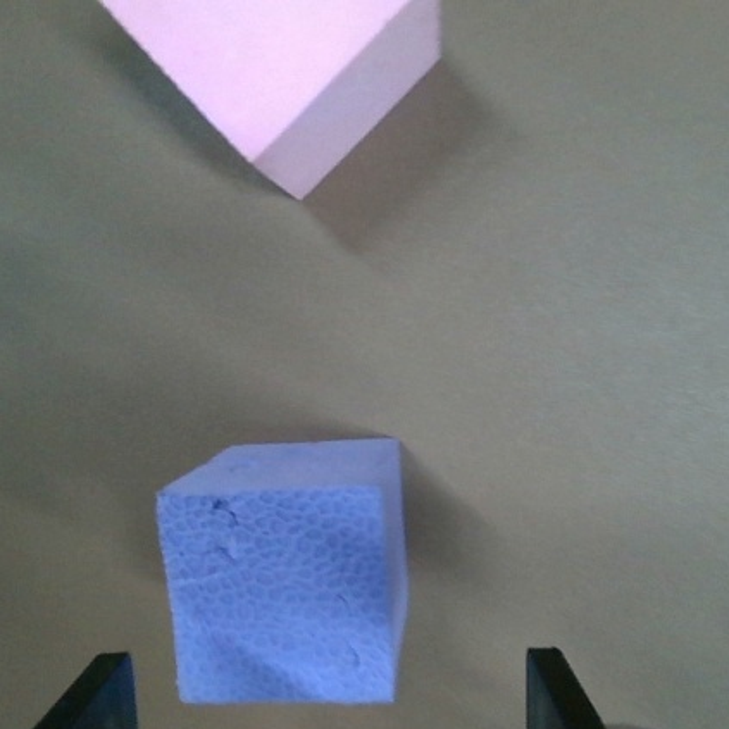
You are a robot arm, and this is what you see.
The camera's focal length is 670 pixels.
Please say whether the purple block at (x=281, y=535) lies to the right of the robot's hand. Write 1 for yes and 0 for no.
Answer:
0
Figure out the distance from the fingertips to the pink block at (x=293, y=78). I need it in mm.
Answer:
137
